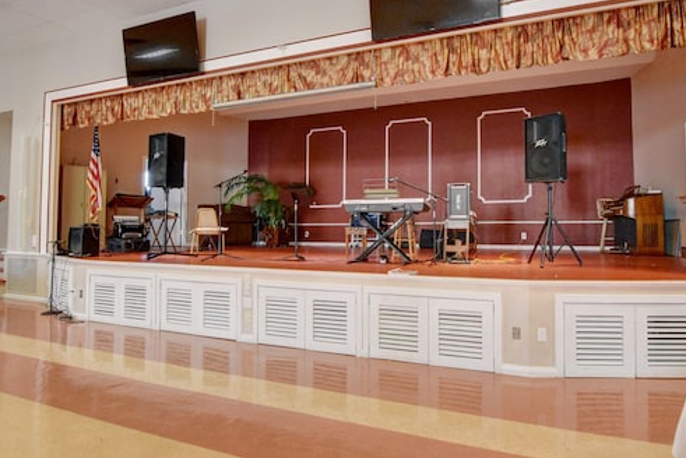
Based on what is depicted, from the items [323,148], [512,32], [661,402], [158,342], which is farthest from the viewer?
[323,148]

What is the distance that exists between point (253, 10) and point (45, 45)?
149 inches

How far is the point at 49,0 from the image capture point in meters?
5.41

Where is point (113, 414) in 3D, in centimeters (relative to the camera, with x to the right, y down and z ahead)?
(-134, 109, 277)

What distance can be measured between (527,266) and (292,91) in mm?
3086

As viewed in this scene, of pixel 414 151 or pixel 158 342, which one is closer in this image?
pixel 158 342

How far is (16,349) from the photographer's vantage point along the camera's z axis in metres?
4.30

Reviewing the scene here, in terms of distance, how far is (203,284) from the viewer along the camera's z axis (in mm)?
4663

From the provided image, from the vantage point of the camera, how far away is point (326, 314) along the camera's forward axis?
399 cm

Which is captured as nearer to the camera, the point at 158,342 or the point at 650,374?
the point at 650,374

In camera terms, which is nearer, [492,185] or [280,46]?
[280,46]

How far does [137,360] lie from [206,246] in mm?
5151

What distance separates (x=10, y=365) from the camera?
3.83 meters

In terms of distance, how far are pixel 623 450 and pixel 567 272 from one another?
168 cm

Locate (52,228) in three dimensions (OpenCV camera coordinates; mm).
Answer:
(-4036, -23, 6546)

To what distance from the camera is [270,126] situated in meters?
10.5

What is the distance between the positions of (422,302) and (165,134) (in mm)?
4226

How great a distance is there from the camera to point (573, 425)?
241cm

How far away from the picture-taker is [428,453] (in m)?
2.17

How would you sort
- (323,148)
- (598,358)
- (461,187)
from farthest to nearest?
1. (323,148)
2. (461,187)
3. (598,358)

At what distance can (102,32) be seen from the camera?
604 centimetres

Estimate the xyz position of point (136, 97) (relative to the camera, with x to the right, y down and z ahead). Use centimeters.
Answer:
(-267, -173, 592)

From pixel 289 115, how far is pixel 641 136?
23.2ft
